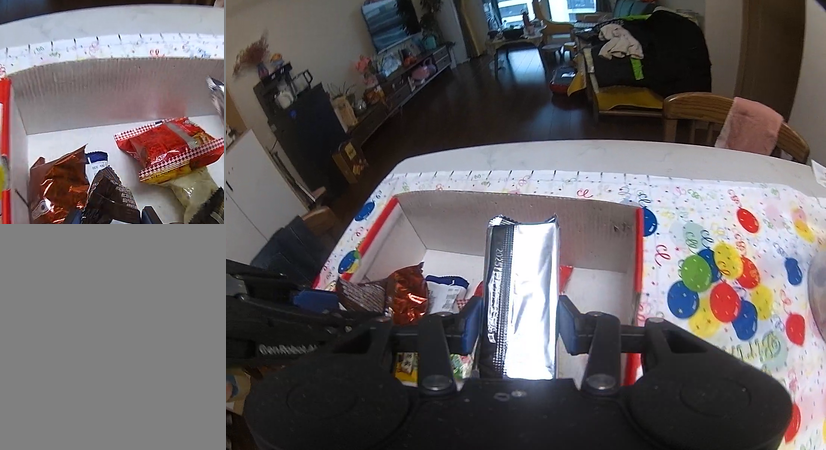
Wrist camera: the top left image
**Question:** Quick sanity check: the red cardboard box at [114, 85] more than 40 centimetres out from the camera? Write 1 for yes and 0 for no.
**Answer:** 0

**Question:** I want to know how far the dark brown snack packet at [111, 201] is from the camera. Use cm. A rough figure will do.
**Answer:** ~15 centimetres

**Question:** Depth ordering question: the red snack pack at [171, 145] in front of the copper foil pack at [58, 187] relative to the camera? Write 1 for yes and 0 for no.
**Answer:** 0

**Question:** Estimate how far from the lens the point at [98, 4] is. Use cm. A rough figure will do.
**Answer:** ~177 centimetres

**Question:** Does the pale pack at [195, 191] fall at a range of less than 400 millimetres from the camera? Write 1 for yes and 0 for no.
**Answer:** 1

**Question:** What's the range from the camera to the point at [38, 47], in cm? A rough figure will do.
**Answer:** ~42 centimetres

